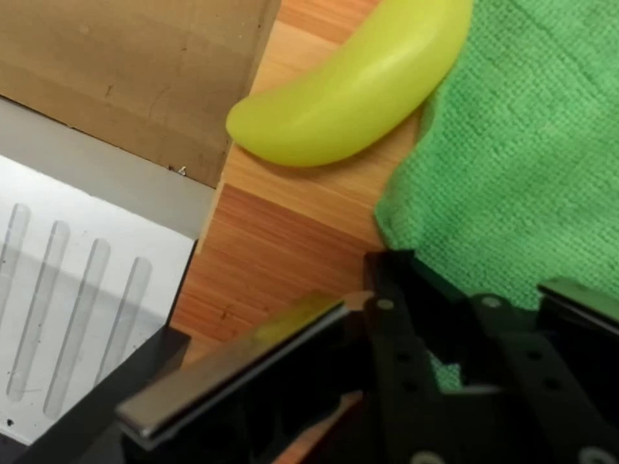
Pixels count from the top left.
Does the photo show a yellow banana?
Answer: yes
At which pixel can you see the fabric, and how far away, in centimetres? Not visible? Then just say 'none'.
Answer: x=565, y=149, 15.7 centimeters
